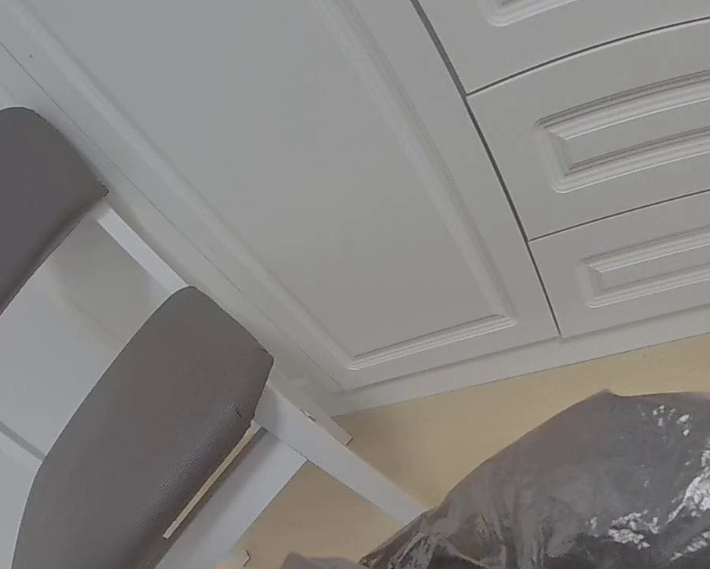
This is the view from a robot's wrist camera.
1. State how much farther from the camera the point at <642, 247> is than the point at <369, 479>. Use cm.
about 10.6 cm
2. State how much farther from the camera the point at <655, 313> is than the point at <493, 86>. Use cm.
about 10.6 cm
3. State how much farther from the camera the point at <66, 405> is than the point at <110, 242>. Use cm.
about 11.4 cm
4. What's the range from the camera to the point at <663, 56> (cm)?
about 30.1 cm
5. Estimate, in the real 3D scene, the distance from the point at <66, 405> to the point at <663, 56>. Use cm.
about 104.8 cm
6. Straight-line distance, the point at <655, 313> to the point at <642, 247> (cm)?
about 12.0 cm
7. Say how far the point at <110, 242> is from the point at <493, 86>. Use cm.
about 55.9 cm
